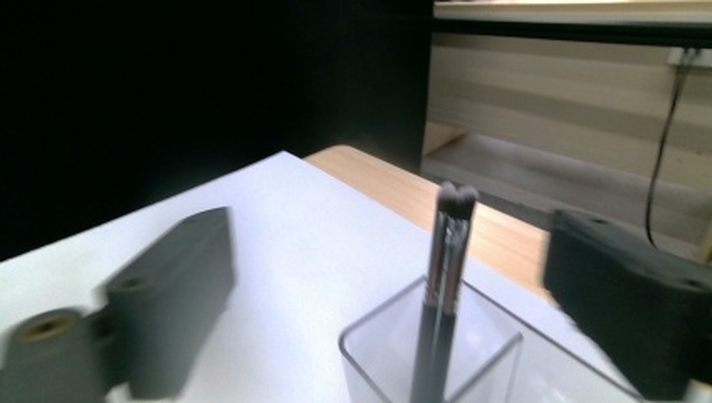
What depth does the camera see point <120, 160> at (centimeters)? About 65.2 centimeters
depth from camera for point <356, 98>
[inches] About 39.4 inches
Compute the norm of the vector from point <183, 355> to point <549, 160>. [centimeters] About 192.4 centimeters
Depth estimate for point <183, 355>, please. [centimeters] About 7.1 centimeters
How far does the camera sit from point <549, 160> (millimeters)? About 1725 millimeters
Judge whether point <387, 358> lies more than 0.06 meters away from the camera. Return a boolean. True
